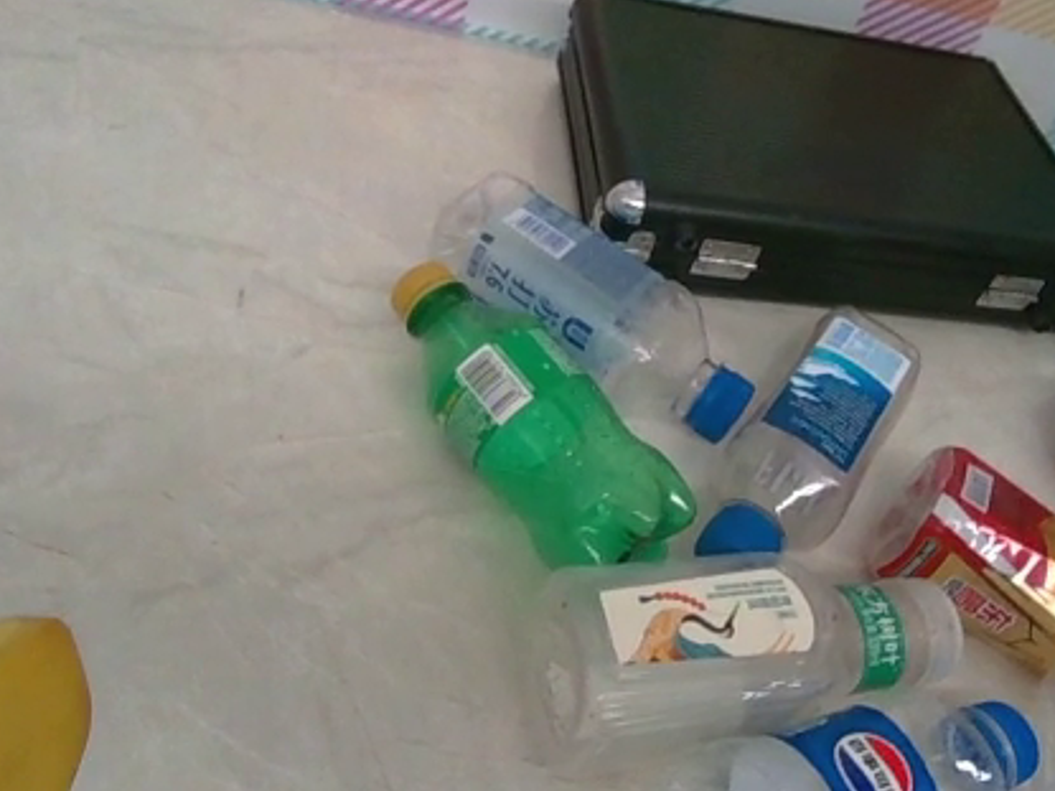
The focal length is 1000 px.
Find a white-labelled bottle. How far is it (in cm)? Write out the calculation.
Pixel: (514, 242)
Edge pixels: (461, 195), (739, 418)
Size in pixels = √((739 − 461)² + (418 − 195)²) = 356 px
Actual size ≈ 16.0 cm
Distance = focal length × actual size ÷ size in pixels = 1000 × 16.0 ÷ 356 = 44.9 cm
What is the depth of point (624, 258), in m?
0.46
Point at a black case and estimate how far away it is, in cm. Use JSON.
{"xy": [779, 164], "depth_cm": 52.5}
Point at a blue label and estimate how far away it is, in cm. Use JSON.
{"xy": [875, 774], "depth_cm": 31.2}
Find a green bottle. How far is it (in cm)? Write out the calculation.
Pixel: (530, 420)
Edge pixels: (474, 469), (579, 372)
Size in pixels = √((579 − 474)² + (469 − 372)²) = 143 px
Actual size ≈ 5.5 cm
Distance = focal length × actual size ÷ size in pixels = 1000 × 5.5 ÷ 143 = 38.5 cm
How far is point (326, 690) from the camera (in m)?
0.35
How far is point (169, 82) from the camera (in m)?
0.55
